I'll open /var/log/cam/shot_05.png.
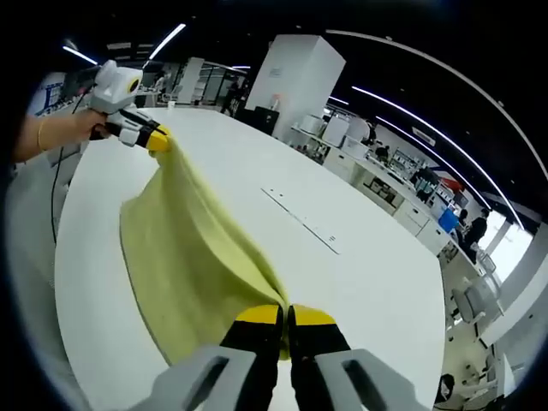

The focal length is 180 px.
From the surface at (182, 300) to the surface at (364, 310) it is 319 mm.
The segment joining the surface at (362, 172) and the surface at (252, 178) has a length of 2366 mm.
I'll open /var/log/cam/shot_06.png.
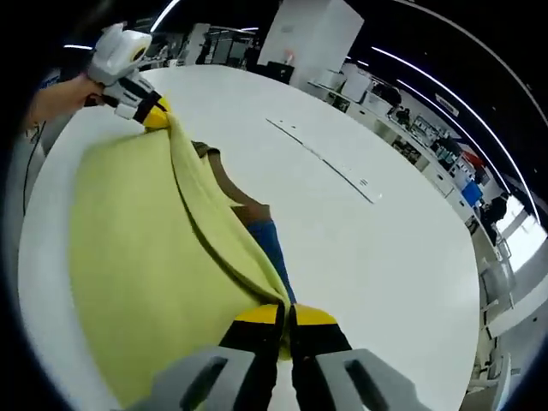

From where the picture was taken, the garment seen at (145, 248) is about 114 mm away.
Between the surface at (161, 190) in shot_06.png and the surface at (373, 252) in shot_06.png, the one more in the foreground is the surface at (161, 190) in shot_06.png.
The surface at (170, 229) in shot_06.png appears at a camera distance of 132 mm.
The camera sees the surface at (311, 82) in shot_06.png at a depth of 1926 mm.
